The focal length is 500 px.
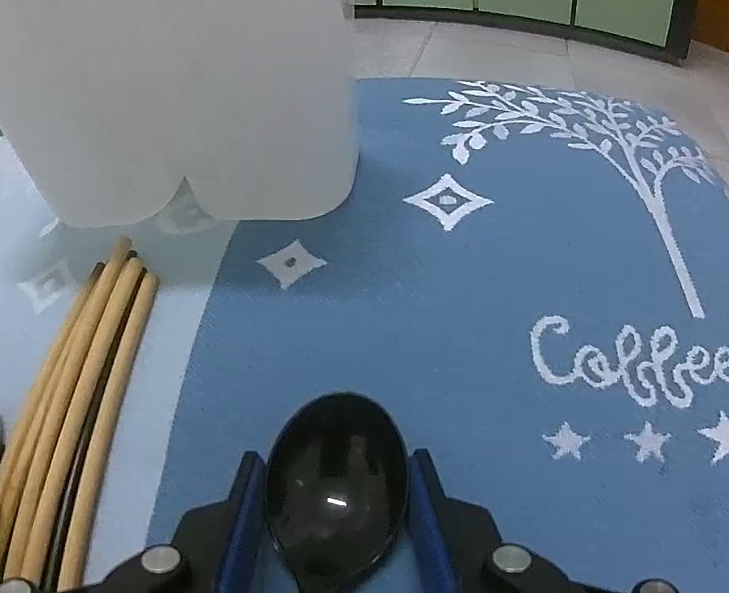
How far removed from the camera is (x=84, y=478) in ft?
0.391

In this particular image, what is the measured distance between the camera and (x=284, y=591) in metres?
0.104

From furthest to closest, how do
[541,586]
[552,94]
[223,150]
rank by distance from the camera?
1. [552,94]
2. [223,150]
3. [541,586]

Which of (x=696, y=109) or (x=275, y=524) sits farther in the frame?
(x=696, y=109)

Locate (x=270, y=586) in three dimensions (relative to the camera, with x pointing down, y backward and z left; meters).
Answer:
(0.070, -0.105, 0.022)

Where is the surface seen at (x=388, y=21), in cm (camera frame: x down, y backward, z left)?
(-106.2, -171.4, -10.6)

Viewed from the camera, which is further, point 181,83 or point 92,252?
point 92,252

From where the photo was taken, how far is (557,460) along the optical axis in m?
0.121

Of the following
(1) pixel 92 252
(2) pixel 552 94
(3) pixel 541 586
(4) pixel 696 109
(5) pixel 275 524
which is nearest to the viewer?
(3) pixel 541 586

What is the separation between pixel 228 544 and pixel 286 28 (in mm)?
131

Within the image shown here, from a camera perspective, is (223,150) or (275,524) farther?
(223,150)

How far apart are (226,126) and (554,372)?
13.0cm

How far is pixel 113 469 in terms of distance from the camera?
12.6 cm

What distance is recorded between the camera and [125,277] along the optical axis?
0.162 m

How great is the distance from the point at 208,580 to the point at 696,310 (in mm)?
170

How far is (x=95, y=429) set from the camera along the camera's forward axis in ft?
0.424

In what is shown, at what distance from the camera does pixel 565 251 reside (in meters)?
0.169

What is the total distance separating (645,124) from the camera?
0.227 metres

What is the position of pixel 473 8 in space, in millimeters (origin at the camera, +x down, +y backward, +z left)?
(-1095, -1632, -421)

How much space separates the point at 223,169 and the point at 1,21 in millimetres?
101

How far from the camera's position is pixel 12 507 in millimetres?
112

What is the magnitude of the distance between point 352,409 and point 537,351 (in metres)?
0.062

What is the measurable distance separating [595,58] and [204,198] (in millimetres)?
1760
